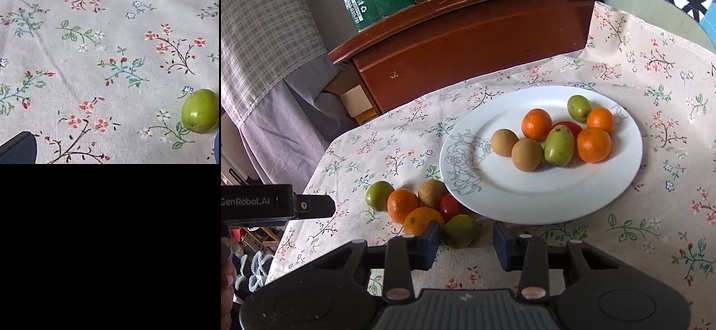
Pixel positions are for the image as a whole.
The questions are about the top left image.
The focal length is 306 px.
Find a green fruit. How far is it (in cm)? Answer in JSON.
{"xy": [200, 110], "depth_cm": 20.8}
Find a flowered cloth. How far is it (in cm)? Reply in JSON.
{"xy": [85, 24], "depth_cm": 28.9}
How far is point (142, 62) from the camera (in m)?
0.263
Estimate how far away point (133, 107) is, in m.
0.235
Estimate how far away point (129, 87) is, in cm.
24.7
